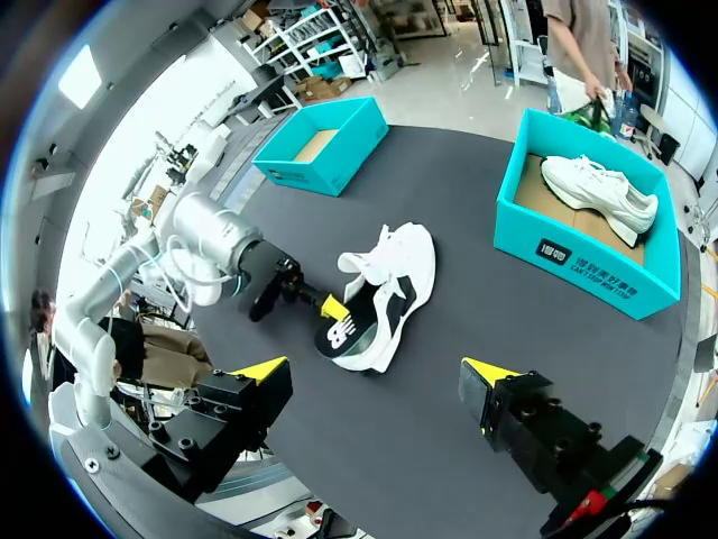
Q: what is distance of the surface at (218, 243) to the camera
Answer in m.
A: Depth: 0.35 m.
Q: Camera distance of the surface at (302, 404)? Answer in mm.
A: The surface at (302, 404) sits about 443 mm away.
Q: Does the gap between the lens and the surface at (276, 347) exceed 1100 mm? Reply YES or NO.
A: NO
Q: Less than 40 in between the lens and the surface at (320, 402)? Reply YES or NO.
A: YES
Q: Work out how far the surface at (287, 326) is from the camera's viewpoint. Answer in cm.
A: Roughly 53 cm from the viewpoint.
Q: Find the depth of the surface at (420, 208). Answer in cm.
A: Depth: 50 cm.
